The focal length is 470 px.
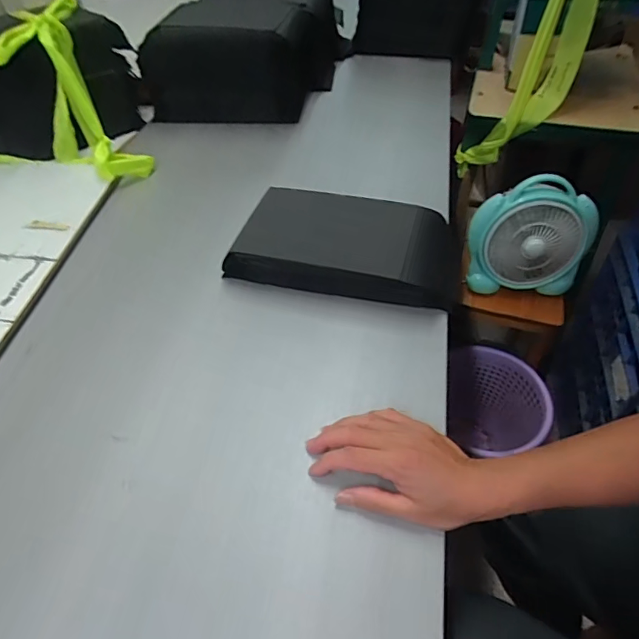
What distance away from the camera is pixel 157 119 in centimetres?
94.6

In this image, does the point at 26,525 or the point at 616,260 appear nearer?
the point at 26,525

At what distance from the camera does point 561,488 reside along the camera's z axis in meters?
0.386

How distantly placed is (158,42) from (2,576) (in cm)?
80.0

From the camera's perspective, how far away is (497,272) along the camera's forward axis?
3.174 feet

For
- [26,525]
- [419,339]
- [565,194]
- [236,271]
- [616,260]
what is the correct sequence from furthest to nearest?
[616,260]
[565,194]
[236,271]
[419,339]
[26,525]

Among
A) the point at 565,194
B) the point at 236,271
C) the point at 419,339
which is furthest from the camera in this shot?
the point at 565,194

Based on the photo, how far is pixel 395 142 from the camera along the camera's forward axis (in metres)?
1.221

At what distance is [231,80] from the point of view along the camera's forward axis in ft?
2.729

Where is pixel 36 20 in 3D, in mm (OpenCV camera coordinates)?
(-438, -461, 720)

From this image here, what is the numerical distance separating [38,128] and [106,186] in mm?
159

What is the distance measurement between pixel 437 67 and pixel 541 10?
306 mm

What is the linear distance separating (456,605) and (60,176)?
79.3 cm

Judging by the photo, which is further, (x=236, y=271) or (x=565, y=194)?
(x=565, y=194)

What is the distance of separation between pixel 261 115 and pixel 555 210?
1.956ft

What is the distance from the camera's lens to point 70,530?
44.4cm

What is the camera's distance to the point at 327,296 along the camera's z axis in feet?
1.935

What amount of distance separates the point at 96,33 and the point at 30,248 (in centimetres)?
41.0

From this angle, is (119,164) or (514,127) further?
(514,127)

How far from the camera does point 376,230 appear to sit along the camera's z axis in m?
0.672

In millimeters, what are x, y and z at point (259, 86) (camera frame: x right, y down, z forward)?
(-109, -422, 843)

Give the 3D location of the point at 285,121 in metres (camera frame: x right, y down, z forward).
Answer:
(-0.068, -0.400, 0.943)

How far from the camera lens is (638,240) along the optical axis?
102.2 centimetres
